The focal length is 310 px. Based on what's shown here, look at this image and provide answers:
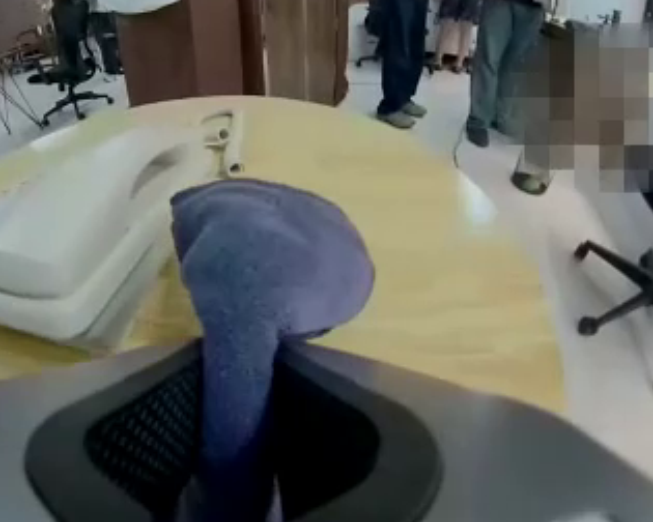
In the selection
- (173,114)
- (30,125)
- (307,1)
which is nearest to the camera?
(173,114)

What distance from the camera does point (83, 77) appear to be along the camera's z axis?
5.583 ft

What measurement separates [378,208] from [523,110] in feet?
6.85

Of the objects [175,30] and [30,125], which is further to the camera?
[30,125]

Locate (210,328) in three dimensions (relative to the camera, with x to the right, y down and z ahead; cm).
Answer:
(-3.6, 2.3, 9.6)

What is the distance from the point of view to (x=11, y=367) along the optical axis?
0.12 m

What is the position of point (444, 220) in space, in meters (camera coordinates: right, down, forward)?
(0.086, -0.027, 0.228)

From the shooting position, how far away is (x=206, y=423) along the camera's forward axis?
93mm

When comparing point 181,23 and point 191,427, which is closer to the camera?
point 191,427

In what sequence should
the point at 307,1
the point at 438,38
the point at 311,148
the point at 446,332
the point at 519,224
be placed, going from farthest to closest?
1. the point at 438,38
2. the point at 519,224
3. the point at 307,1
4. the point at 311,148
5. the point at 446,332

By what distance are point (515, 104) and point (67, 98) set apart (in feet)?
11.49

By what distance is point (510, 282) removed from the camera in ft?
0.63

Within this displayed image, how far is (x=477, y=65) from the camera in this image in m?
1.52

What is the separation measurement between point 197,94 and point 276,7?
448 mm

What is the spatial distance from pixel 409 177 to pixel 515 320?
14.0 cm

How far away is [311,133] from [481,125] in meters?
1.83

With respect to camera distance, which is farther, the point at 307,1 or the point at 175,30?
the point at 307,1

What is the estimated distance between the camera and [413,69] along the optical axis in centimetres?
161.9

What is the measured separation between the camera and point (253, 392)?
0.10 meters

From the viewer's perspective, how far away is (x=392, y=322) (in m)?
0.17

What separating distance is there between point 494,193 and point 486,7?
98.4 cm

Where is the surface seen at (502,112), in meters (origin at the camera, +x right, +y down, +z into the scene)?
(1.125, -0.834, 1.734)

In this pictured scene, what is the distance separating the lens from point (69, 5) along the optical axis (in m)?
1.26
